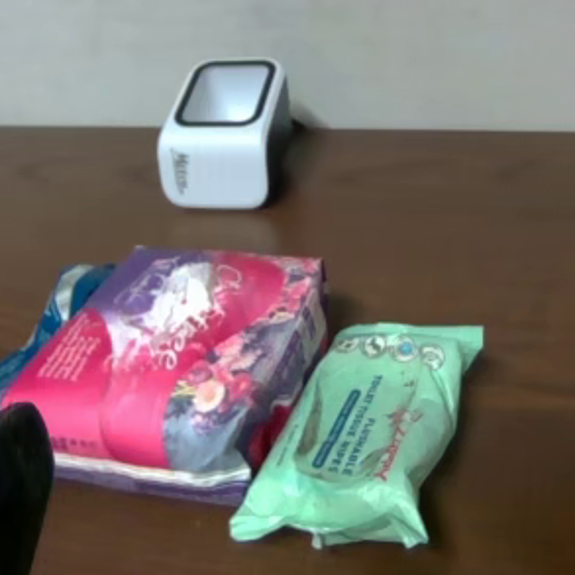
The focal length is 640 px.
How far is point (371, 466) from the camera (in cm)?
25.1
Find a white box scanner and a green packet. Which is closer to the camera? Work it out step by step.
White box scanner: at (230, 122), depth ~ 48.2 cm
Green packet: at (360, 444), depth ~ 26.2 cm
Depths: 26.2 < 48.2
Closer to the camera: green packet
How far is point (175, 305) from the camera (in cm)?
29.8
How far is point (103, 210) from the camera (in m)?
0.516
